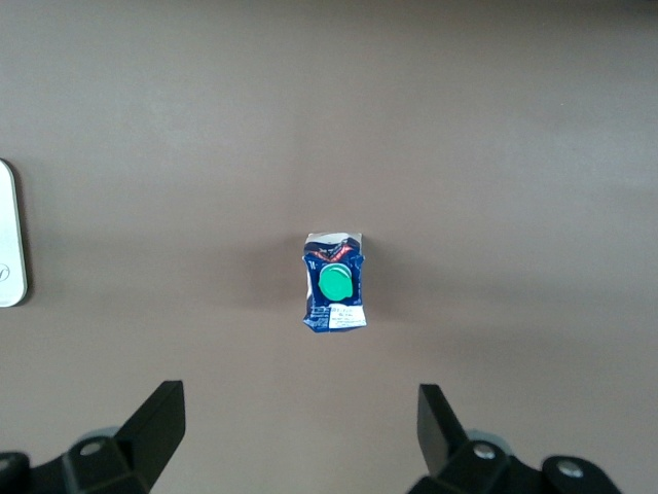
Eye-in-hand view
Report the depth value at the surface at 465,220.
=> Around 55.6 centimetres.
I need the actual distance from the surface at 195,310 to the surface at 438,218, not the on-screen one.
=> Around 37.7 centimetres.
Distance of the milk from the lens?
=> Around 39.5 centimetres.
